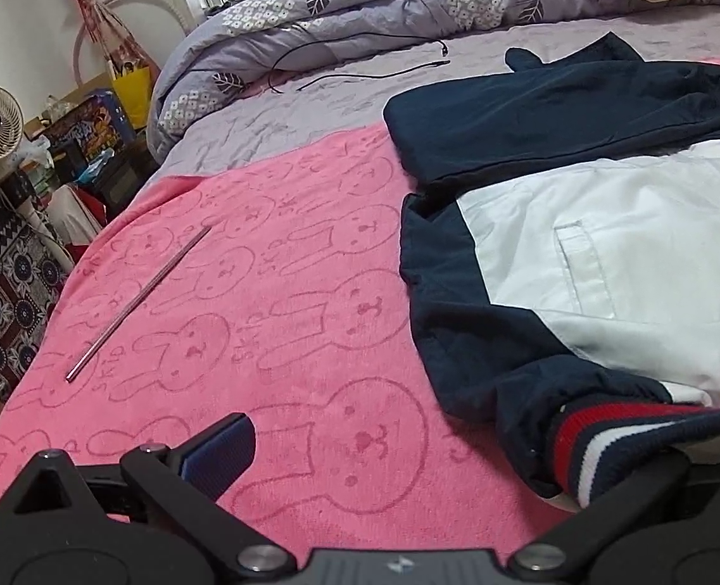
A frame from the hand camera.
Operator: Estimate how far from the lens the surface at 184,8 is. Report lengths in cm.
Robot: 207.8 cm.
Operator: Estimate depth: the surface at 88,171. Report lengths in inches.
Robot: Roughly 63.4 in from the viewpoint.
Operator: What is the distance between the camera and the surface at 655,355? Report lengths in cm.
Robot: The depth is 16.8 cm.
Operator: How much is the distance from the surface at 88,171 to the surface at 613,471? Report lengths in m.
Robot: roughly 1.964 m
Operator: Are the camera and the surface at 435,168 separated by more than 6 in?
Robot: Yes
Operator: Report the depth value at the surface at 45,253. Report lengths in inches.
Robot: Estimated at 53.3 in.
